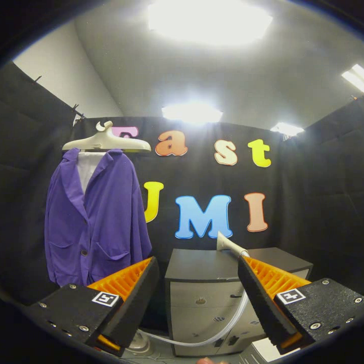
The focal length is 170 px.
How far away from the viewer does the surface at 217,130 sit?
1263mm
How far away does the cabinet @ 201,265 sit from the point where this was shot?
507mm
In this picture, how far from the camera is the surface at 77,241?
428mm
Could you figure out which of the surface at 201,244 and the surface at 127,79 is farther away?
the surface at 127,79
What's the camera's distance to the surface at 303,158?
969mm
Identify the one closer to the camera: the surface at 76,172 or the surface at 289,151.
the surface at 76,172
